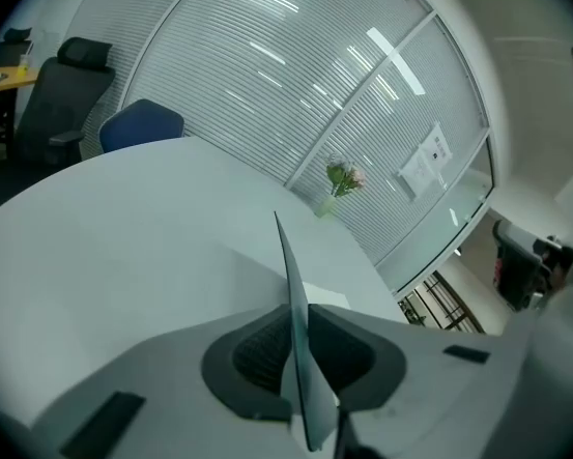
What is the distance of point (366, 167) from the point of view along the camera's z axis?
32.41 inches

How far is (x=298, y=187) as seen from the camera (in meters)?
0.870

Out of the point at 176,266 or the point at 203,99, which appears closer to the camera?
the point at 176,266

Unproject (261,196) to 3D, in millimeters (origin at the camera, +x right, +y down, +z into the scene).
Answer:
(-90, -119, 549)

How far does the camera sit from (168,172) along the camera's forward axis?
32.2 centimetres

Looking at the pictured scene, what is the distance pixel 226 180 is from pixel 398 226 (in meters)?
1.272

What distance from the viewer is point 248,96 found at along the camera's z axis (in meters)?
0.592

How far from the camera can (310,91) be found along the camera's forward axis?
594 millimetres

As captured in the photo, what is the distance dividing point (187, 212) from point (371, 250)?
4.320ft

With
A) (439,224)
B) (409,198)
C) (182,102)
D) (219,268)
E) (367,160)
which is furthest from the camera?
(439,224)

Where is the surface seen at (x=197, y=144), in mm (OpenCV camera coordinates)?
(-386, -361, 572)

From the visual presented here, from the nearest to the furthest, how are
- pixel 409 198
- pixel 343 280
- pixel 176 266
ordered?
pixel 176 266 → pixel 343 280 → pixel 409 198

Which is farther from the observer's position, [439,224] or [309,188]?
[439,224]

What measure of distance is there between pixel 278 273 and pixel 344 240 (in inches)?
20.03

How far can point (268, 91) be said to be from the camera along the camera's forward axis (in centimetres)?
58.6

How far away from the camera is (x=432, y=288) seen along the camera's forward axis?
9.650 feet

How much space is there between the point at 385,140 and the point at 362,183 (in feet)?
1.297

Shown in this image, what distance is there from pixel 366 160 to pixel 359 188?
26.6 centimetres

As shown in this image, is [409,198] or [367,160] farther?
[409,198]

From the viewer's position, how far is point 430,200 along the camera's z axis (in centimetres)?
97.3

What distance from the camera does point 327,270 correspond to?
0.401m

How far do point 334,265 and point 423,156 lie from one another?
104.2 centimetres

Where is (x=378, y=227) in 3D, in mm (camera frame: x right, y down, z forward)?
(707, -14, 1079)
